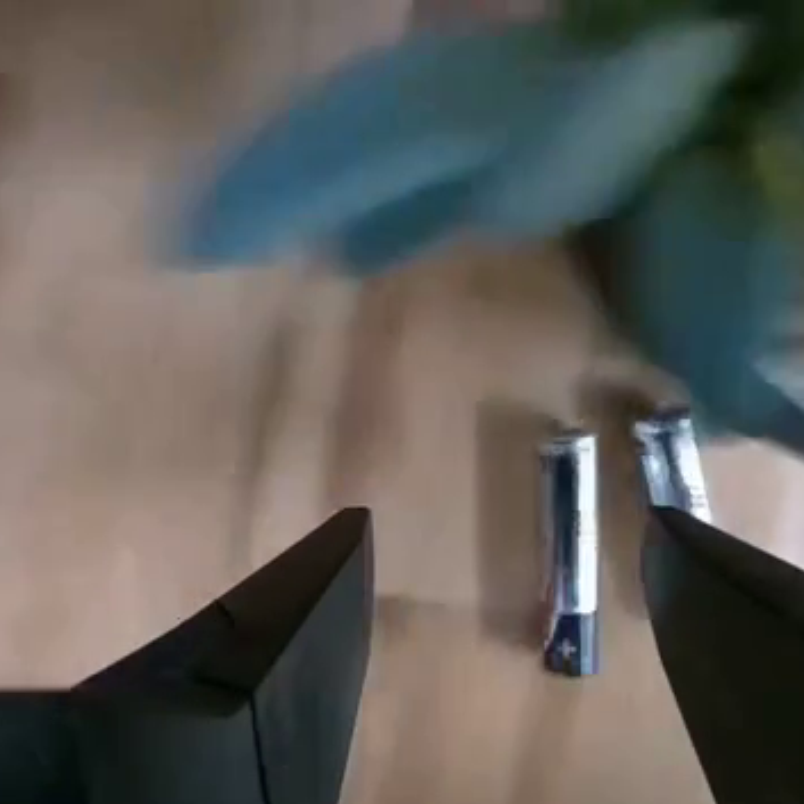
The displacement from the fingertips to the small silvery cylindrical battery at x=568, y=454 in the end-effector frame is 0 in to the right, 0 in up and 1 in forward.
